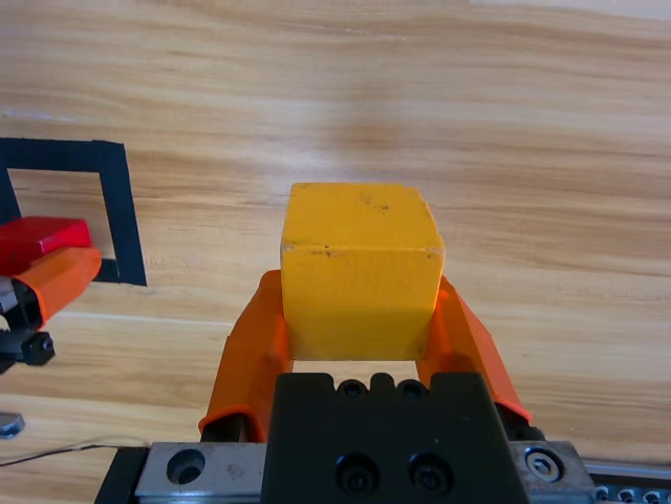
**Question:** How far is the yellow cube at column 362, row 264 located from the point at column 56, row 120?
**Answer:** 9.6 inches

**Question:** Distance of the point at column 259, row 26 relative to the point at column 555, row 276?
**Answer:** 9.6 inches

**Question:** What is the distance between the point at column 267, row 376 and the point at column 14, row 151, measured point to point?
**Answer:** 10.6 inches

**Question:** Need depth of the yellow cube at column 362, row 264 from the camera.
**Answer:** 4.3 inches

